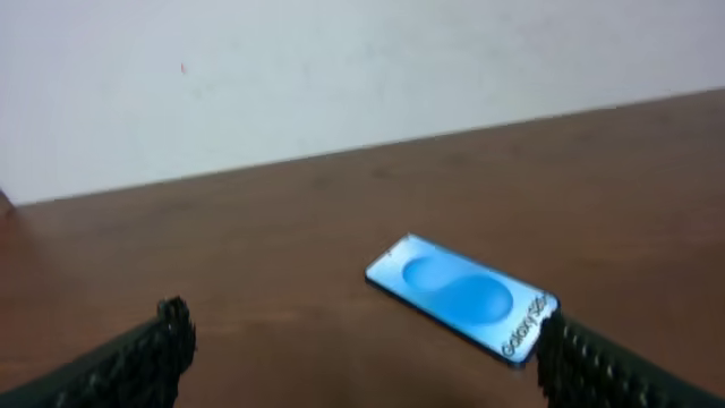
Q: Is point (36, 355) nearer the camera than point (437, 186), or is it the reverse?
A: Point (36, 355) is closer to the camera.
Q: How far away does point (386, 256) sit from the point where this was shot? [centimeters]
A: Maybe 36.3 cm.
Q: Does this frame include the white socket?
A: no
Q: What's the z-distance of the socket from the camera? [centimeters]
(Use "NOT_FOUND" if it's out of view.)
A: NOT_FOUND
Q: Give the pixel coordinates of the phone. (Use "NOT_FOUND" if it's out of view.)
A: (460, 296)
